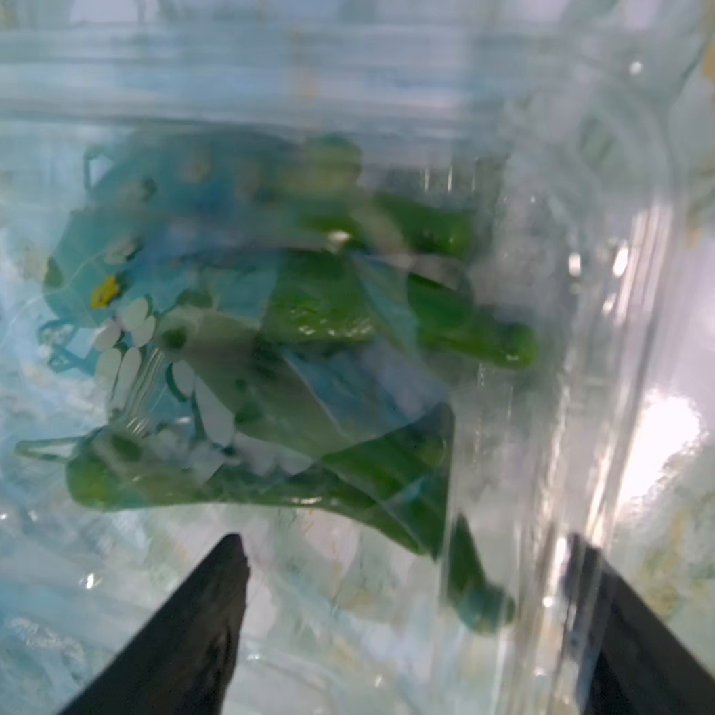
How much should the hand move in the plane at right angles to the fingers to point right at the container located at (402, 205)? In centimeters, please.
0 centimeters to the right, 6 centimeters up

The container located at (402, 205) is how far from the camera? In centimeters, please.
11 centimeters

